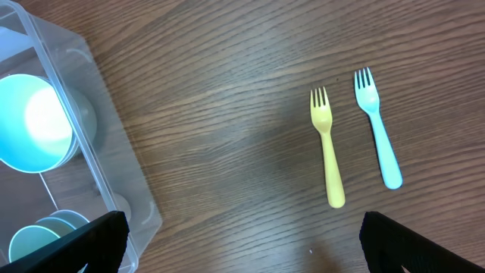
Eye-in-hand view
Operator: Which way along the image's horizontal axis does the yellow fork at column 320, row 111 need to go to meet the container at column 44, row 51? Reply with left or right.
Robot: left
Operator: Which vertical direction in the image should the gripper move in to avoid contact with the container at column 44, row 51?
Robot: down
Operator: Vertically in the image, from the container at column 44, row 51 to the yellow fork at column 320, row 111: up or down?
Robot: down
Operator: is the claw on the left of the pale blue fork at column 366, row 89?
Robot: yes
Operator: do the fingertips undershoot the pale blue fork at column 366, row 89 when the gripper goes 10 cm forward?
Robot: yes
